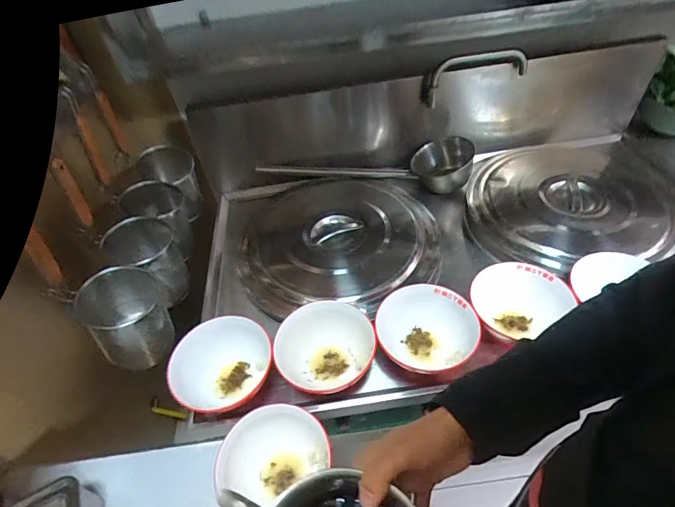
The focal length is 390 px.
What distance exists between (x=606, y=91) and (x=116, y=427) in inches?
53.97

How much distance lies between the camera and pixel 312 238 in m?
0.849

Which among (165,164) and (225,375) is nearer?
(225,375)

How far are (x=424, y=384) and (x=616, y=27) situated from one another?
2.545ft

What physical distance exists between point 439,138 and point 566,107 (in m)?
0.312

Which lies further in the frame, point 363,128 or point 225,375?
point 363,128

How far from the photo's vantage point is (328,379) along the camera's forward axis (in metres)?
0.689

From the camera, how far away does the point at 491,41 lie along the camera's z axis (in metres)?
0.735

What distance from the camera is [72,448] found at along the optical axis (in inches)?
32.20

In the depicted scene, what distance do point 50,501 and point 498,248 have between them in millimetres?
896

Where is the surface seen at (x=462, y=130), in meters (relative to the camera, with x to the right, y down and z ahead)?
(0.303, -0.300, 0.947)

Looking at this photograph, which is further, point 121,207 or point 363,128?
point 363,128

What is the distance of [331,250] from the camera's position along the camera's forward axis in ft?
2.850

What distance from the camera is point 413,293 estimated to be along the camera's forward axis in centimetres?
71.2

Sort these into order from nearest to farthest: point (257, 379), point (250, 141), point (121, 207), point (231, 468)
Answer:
point (231, 468), point (257, 379), point (121, 207), point (250, 141)

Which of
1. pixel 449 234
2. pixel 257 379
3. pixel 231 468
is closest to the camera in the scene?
pixel 231 468

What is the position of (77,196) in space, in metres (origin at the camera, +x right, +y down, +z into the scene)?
(-0.422, -0.093, 0.633)

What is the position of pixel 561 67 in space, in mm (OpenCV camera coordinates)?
(484, -402, 843)

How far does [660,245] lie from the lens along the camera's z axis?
2.401 feet

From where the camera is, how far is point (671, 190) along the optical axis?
3.198 feet

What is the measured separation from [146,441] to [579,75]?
4.268ft

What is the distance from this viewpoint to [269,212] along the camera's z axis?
103.9cm

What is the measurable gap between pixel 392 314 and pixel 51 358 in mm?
714
